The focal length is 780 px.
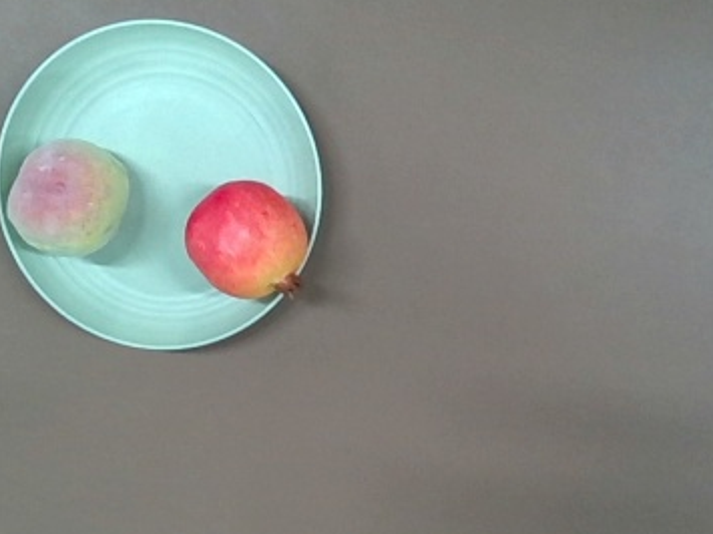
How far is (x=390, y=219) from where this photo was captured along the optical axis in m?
0.567

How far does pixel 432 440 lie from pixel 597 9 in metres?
0.332

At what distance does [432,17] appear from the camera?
553mm

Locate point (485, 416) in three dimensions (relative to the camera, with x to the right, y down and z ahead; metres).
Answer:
(0.097, 0.113, 0.579)

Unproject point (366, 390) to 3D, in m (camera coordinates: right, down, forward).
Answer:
(0.008, 0.093, 0.578)

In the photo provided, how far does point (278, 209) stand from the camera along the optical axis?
500 mm

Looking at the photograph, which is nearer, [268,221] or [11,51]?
[268,221]

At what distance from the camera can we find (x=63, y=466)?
0.585m

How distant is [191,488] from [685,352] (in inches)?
15.20

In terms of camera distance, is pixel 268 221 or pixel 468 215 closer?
pixel 268 221

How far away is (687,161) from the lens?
56.2 cm

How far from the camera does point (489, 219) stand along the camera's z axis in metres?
0.566

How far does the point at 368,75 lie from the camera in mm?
557

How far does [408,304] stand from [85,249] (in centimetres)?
23.0

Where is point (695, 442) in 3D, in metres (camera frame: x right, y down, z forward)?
(0.257, 0.133, 0.580)

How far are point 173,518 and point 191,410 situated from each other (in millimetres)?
88

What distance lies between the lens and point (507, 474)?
1.912 ft

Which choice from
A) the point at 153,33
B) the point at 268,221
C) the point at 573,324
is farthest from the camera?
the point at 573,324

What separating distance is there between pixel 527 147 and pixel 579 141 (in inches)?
1.48

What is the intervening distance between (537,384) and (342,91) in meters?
0.257

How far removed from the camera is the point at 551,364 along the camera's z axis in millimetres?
576

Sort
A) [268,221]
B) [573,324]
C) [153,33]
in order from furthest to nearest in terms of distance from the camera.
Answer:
[573,324]
[153,33]
[268,221]
